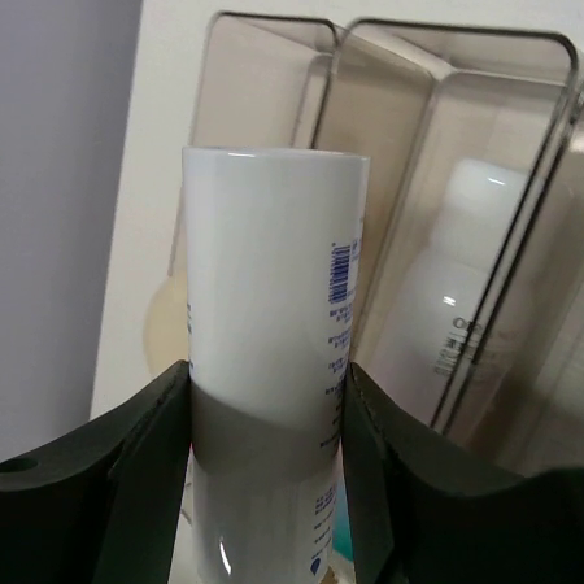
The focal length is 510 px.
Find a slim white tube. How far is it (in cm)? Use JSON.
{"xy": [271, 299], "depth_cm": 10.5}
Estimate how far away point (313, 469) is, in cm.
12.5
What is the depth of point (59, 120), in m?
0.41
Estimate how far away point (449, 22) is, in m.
0.20
